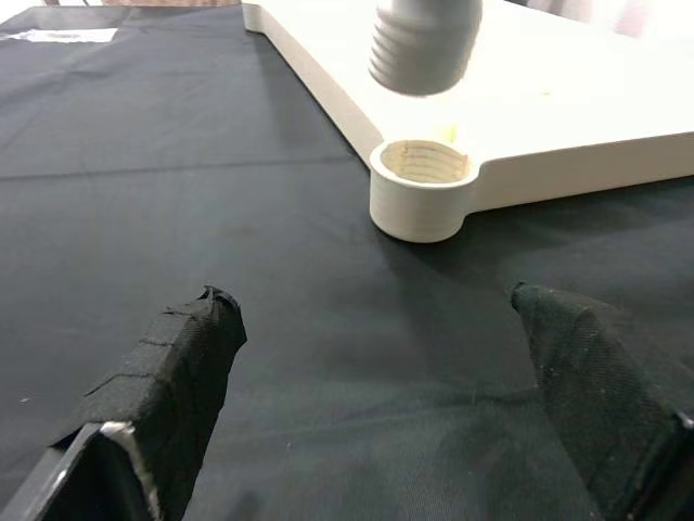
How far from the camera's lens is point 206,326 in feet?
0.27

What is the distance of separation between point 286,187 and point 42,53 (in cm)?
39.9

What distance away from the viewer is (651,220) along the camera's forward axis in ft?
0.84

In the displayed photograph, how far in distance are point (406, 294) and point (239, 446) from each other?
0.10 m

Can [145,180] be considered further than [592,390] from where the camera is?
Yes

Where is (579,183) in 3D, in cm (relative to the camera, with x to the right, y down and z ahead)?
(13.3, -4.5, 25.5)

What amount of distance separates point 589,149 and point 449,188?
95mm

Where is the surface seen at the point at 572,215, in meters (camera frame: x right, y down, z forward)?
(0.130, -0.027, 0.258)

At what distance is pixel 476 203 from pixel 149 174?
206mm

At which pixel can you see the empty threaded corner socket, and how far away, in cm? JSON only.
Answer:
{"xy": [422, 188], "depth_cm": 19.8}

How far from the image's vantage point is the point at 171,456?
0.07m

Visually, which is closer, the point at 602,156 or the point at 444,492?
the point at 444,492

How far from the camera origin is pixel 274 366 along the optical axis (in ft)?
0.56

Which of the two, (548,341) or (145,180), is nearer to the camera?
(548,341)

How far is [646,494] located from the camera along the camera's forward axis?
2.50 inches

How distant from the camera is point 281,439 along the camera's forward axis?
148mm

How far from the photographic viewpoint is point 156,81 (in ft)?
1.36

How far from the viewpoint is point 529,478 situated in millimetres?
141
